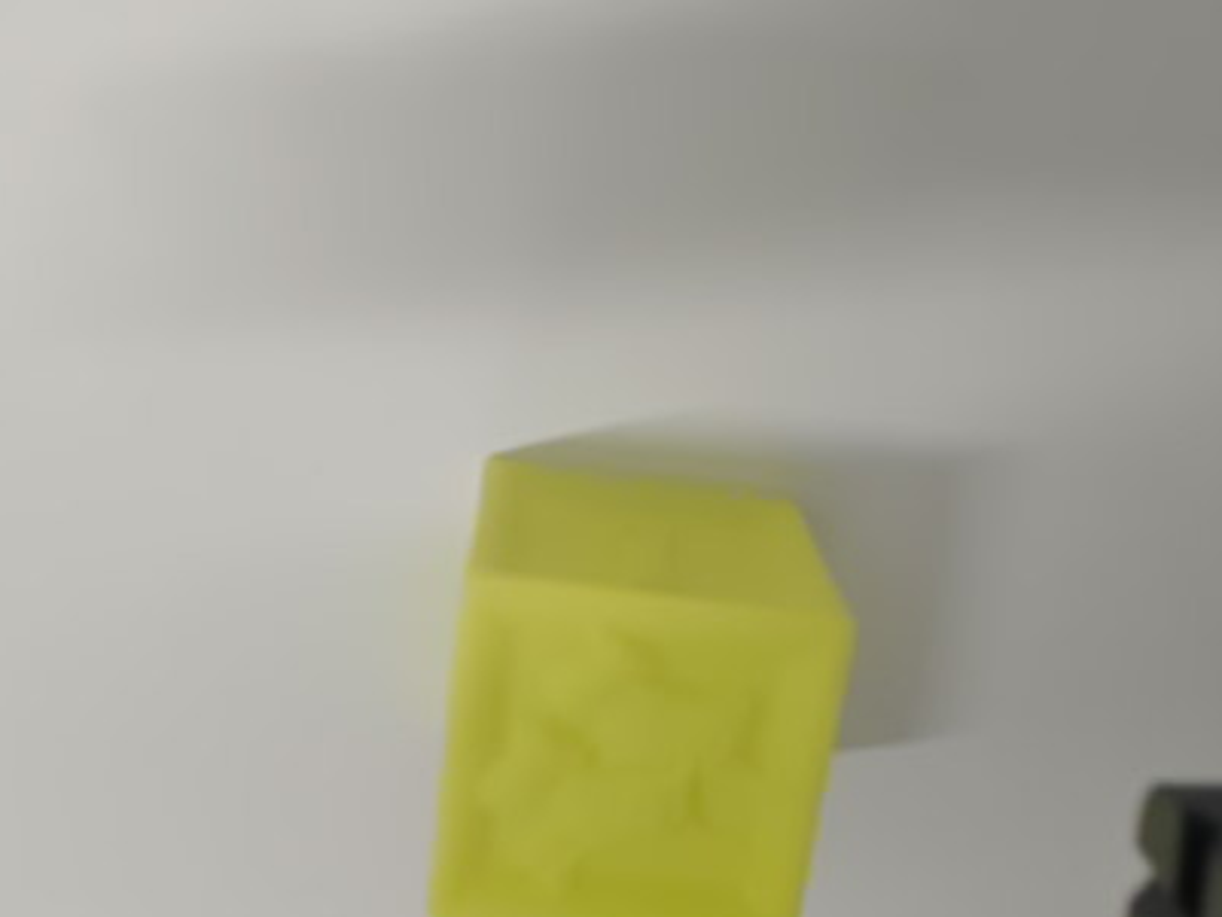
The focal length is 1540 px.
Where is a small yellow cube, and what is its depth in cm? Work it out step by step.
Pixel: (656, 638)
Endpoints: (452, 687), (832, 741)
Apparent span = √((832 - 452)² + (741 - 687)²) = 384 px
Actual span ≈ 5.4 cm
Distance = focal length · actual span / apparent span = 1540 · 5.4 / 384 = 21.7 cm
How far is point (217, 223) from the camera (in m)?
0.25
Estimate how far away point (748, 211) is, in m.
0.25
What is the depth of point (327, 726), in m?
0.28
